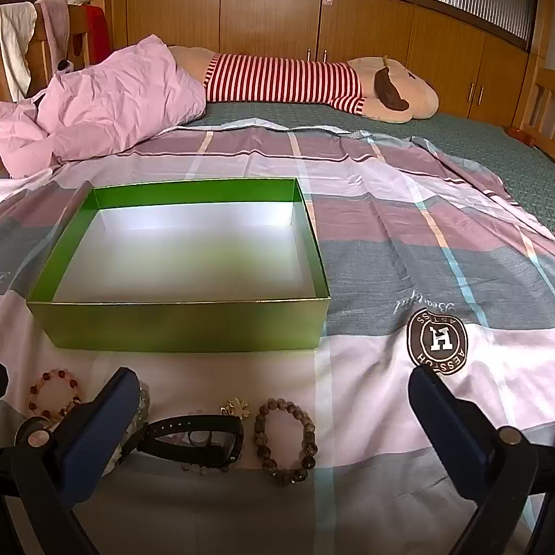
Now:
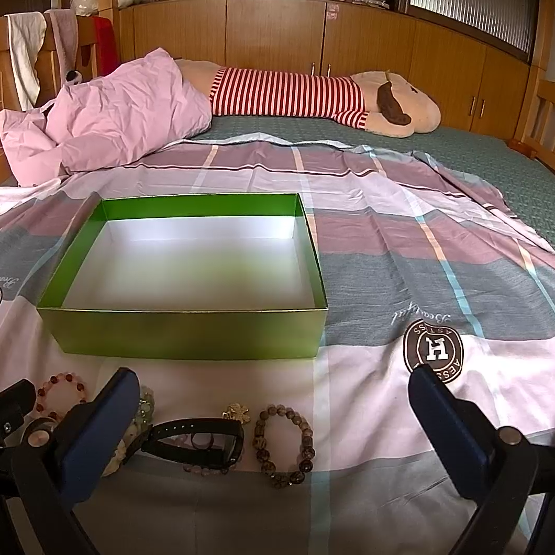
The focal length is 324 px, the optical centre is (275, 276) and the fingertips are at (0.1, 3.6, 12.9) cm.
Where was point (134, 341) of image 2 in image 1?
[129, 334]
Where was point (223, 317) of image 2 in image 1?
[221, 307]
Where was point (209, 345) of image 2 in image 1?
[206, 337]
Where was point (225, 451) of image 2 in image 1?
[224, 448]
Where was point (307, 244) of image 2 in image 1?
[306, 230]
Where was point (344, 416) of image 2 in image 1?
[348, 410]
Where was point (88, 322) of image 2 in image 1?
[80, 315]
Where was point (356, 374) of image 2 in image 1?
[359, 366]
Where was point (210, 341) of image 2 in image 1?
[207, 333]
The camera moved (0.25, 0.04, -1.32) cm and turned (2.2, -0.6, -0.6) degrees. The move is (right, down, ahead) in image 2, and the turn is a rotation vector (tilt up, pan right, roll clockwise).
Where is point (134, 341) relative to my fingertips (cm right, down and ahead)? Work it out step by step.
In image 1: (129, 334)
Lens distortion: too large to triangulate
Depth ~ 27.8 cm
Right of the camera ~ -13.1 cm
Down from the camera ~ 6.1 cm
Offset = (right, down, depth) - fingertips = (-13.1, 6.1, 27.8) - (0.1, 3.6, 12.9) = (-13.2, 2.5, 14.9) cm
Between the fingers? no
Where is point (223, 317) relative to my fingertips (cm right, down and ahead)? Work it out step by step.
In image 1: (221, 307)
Lens distortion: small
Without the rotation = (221, 307) rotated by (-2.2, 0.6, 0.6) degrees = (224, 319)
Shift in y = 319 - 317 = 2 px, too small to triangulate
Depth ~ 26.0 cm
Right of the camera = (x - centre x) * depth / focal length = (223 - 275) * 26.0 / 324 = -4.2 cm
Down from the camera = (y - centre y) * depth / focal length = (317 - 276) * 26.0 / 324 = 3.3 cm
Offset = (right, down, depth) - fingertips = (-4.2, 3.3, 26.0) - (0.1, 3.6, 12.9) = (-4.3, -0.3, 13.1) cm
Between the fingers? no
